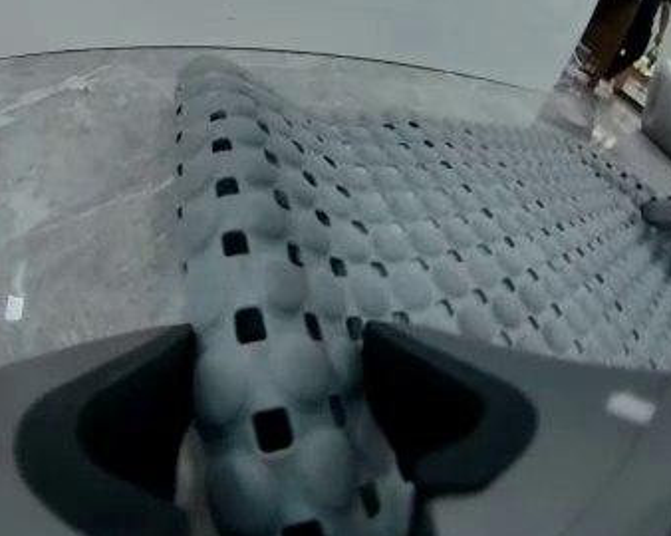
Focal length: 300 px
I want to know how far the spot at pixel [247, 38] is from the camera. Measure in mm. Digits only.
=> 259
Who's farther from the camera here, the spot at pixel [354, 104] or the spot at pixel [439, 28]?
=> spot at pixel [439, 28]
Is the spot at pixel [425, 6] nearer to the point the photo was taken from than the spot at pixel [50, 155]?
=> nope
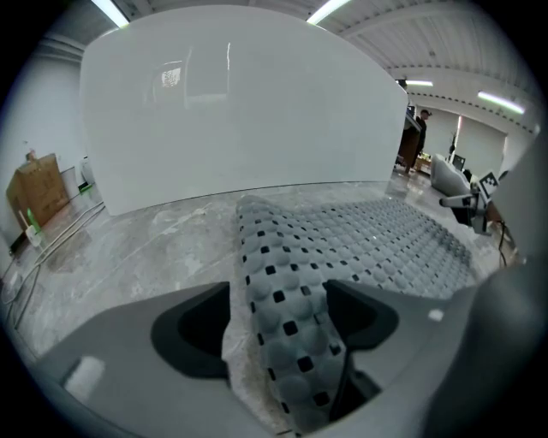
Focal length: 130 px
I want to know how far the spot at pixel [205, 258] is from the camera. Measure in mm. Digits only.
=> 159
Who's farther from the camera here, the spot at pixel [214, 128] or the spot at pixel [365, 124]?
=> spot at pixel [365, 124]
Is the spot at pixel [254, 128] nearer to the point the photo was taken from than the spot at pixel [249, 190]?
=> yep
